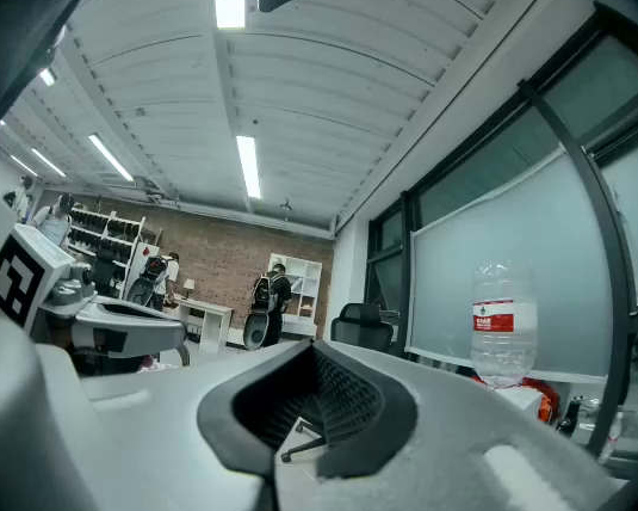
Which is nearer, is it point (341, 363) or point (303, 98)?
point (341, 363)

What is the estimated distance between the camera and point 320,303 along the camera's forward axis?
3436mm

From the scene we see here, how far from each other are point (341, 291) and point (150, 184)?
424.1cm

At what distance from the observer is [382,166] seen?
6.448ft

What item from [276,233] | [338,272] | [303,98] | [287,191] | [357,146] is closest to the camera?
[303,98]

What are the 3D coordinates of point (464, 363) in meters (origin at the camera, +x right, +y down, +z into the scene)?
(1.037, 0.767, 0.973)

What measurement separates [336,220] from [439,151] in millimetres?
2304

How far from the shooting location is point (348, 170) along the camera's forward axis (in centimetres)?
222.3

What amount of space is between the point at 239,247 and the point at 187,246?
1074mm

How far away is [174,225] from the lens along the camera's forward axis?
3.130m

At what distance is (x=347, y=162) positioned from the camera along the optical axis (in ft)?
6.896

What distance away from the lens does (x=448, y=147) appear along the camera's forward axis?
1.297 m

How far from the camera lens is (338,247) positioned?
353.1 centimetres

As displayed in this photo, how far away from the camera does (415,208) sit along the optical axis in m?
1.961

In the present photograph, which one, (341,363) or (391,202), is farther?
(391,202)

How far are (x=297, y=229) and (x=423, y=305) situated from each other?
8.546 feet

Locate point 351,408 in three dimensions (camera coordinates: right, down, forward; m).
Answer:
(0.015, 0.069, 0.067)
